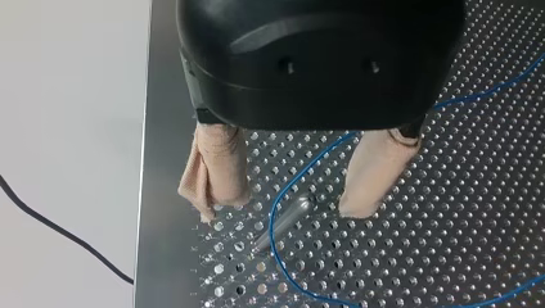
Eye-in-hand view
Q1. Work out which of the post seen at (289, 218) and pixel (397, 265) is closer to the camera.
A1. the post seen at (289, 218)

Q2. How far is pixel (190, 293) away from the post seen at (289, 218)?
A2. around 14.3 centimetres

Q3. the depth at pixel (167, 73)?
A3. around 43.3 centimetres

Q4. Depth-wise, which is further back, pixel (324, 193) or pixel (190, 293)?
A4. pixel (324, 193)

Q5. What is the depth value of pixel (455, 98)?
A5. around 52.3 centimetres

